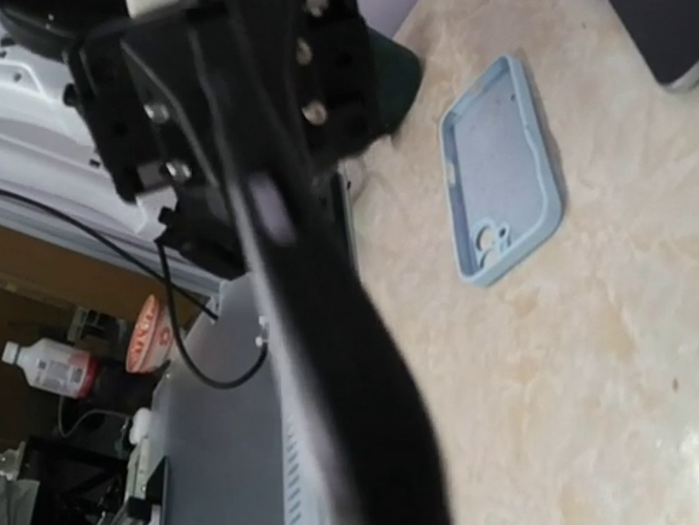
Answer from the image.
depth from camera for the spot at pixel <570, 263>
355 mm
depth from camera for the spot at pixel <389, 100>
586 mm
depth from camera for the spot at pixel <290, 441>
571 mm
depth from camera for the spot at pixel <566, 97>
403 mm
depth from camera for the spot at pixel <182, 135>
220 mm
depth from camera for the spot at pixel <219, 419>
746 mm
